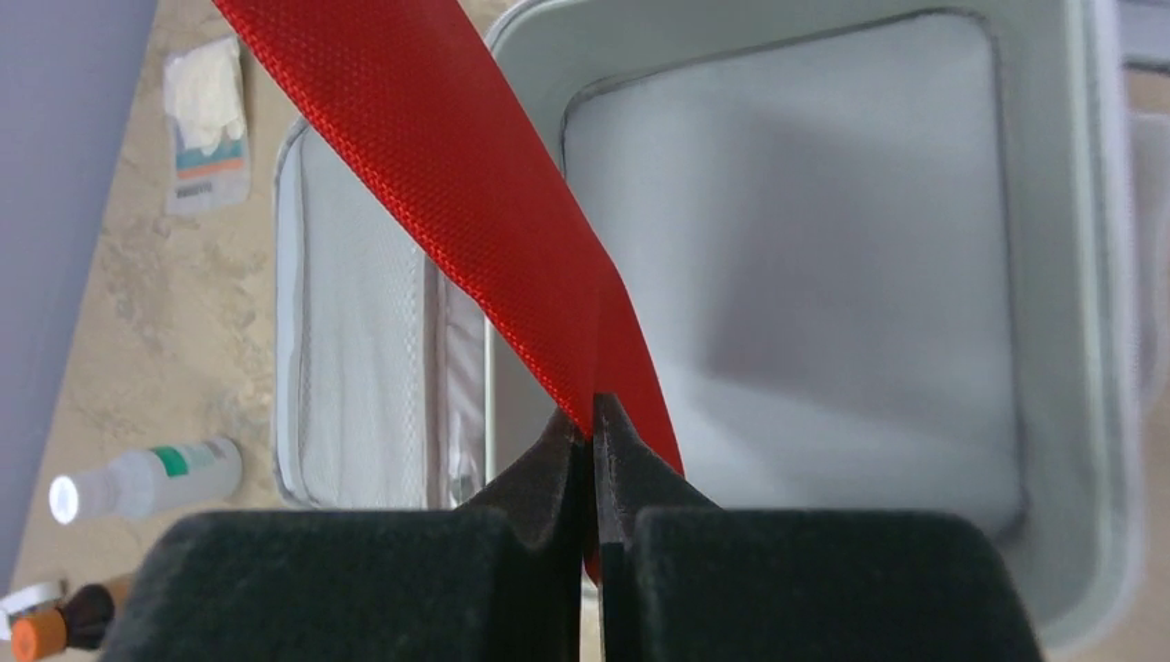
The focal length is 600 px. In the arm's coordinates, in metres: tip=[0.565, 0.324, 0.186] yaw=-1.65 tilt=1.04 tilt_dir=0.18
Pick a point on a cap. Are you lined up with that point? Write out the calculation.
Cap: at (83, 493)
Going straight down, the gripper lands at: (720, 396)
Gap right in the image ~ -0.355 m
Gap up in the image ~ -0.057 m
Image right, in the arm's axes = (cos(yaw), sin(yaw)) = (cos(-1.65), sin(-1.65)) = (-0.079, -0.997)
Image up, in the arm's axes = (-sin(yaw), cos(yaw)) = (0.997, -0.079)
Move = gap right * image right + gap up * image up = -0.355 * (-0.079, -0.997) + (-0.057) * (0.997, -0.079) = (-0.029, 0.358) m
Goal = tip + move = (0.565, 0.324) + (-0.029, 0.358) = (0.536, 0.682) m
Distance to move = sqrt((-0.029)**2 + 0.358**2) = 0.359 m
Lined up (within 0.02 m)? 0.359 >= 0.02, so no
